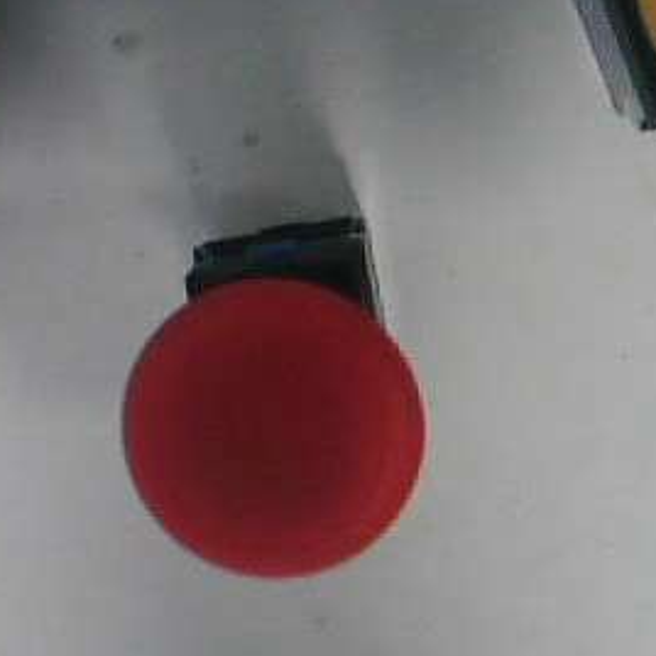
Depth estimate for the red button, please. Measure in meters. about 0.147 m
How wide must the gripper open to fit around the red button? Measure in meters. about 0.037 m
